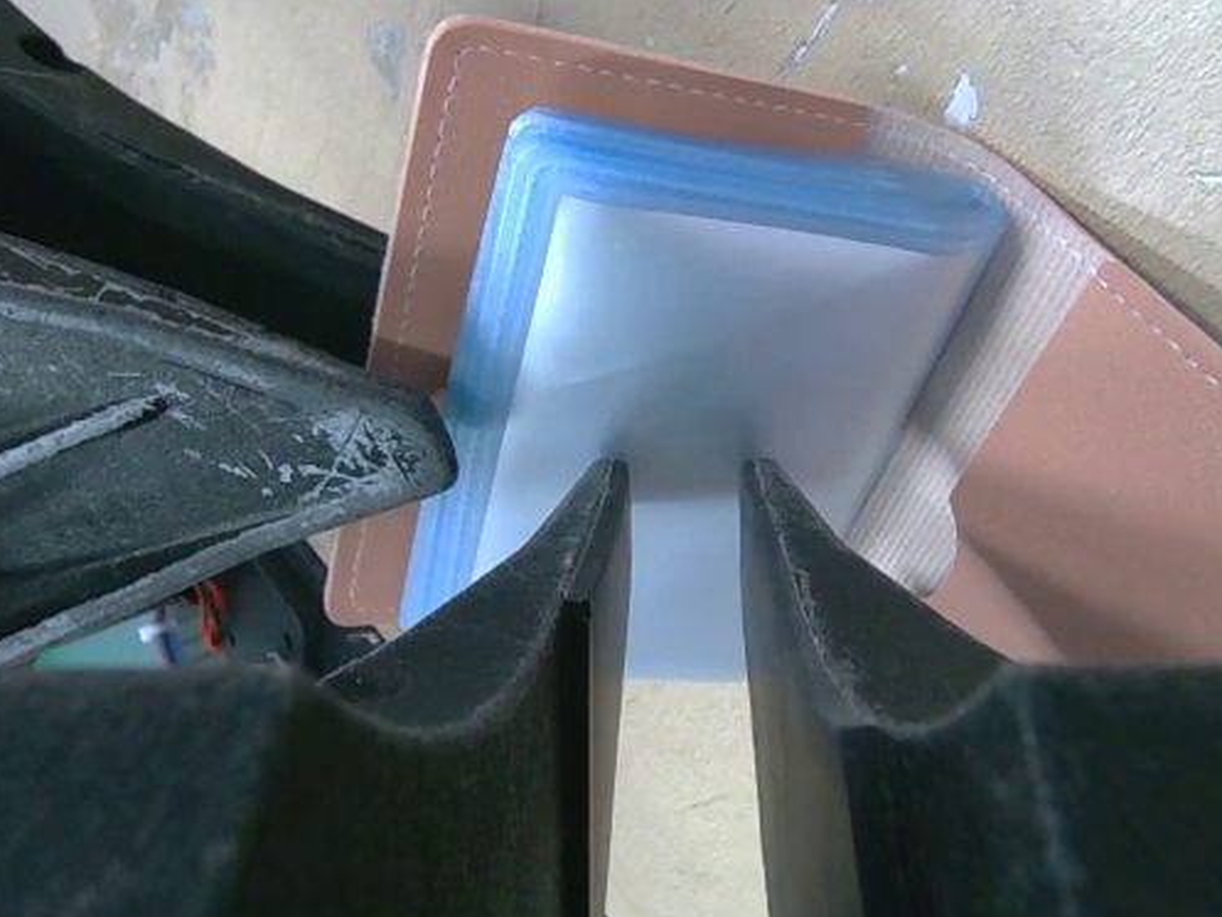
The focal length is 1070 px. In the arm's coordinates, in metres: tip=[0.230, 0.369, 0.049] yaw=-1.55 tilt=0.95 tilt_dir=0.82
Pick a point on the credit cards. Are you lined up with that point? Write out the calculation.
Credit cards: at (714, 318)
Going straight down, the gripper lands at: (689, 475)
Gap right in the image ≈ 0.005 m
Gap up in the image ≈ 0.024 m
Image right, in the arm's axes = (cos(yaw), sin(yaw)) = (cos(-1.55), sin(-1.55)) = (0.021, -1.000)
Image up, in the arm's axes = (-sin(yaw), cos(yaw)) = (1.000, 0.021)
Move = gap right × image right + gap up × image up = 0.005 × (0.021, -1.000) + 0.024 × (1.000, 0.021) = (0.024, -0.004) m
Goal = tip + move = (0.230, 0.369) + (0.024, -0.004) = (0.254, 0.365) m
Distance to move = √(0.024² + (-0.004)²) = 0.024 m
Lined up (within 0.02 m)? 0.024 ≥ 0.02, so no
